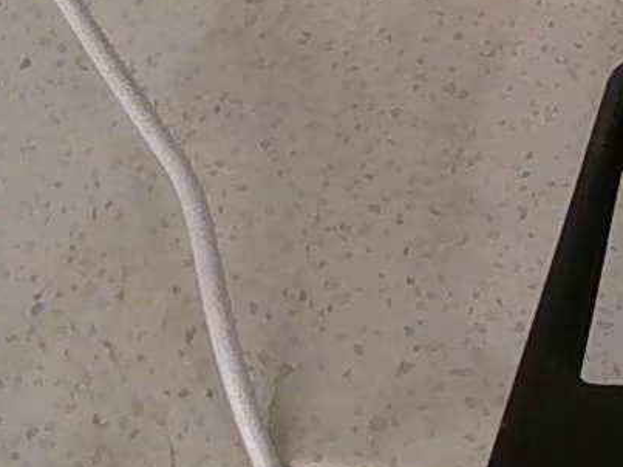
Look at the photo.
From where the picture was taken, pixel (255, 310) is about 0.31 m away.
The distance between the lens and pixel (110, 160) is 0.34 m.
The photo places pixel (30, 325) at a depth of 0.32 m.
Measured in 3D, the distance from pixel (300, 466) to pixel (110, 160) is 0.12 m.
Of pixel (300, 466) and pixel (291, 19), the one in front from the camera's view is pixel (300, 466).
